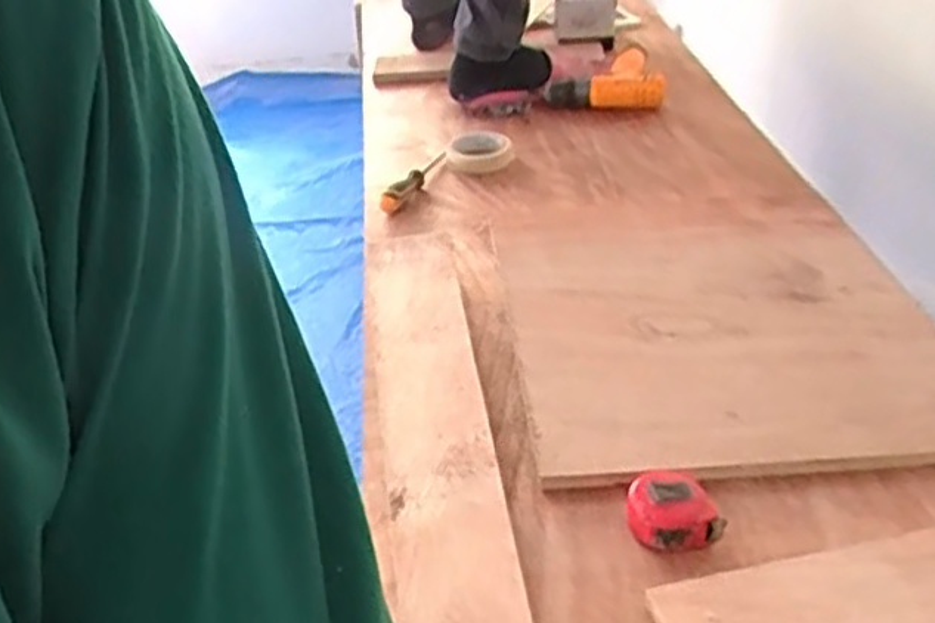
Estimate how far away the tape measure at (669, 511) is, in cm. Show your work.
Opposite edges: (625, 520), (726, 520)
Actual size: about 8.2 cm
Size in the image = 726 - 625 = 101 px
Focal length: about 950 px
Depth = focal length * actual size / size in the image = 950 * 8.2 / 101 = 77.1 cm
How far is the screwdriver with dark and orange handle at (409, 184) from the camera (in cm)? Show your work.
Opposite edges: (383, 211), (445, 150)
Actual size: about 12.4 cm
Size in the image = sqrt((445 - 383)^2 + (211 - 150)^2) = 87 px
Depth = focal length * actual size / size in the image = 950 * 12.4 / 87 = 135.4 cm
